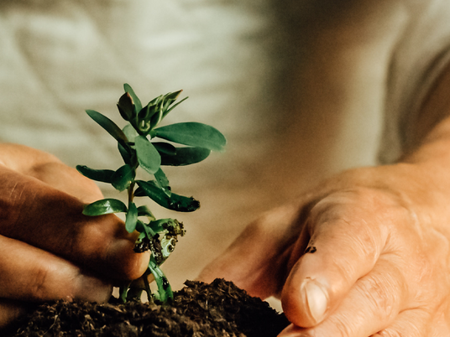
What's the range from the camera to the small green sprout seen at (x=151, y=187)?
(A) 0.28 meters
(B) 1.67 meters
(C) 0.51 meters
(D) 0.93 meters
C
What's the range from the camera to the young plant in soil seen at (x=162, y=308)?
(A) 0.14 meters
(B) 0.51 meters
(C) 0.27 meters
B
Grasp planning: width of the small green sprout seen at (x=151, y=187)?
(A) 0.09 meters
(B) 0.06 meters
B
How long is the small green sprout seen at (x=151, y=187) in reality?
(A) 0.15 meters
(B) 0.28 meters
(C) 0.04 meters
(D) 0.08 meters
D
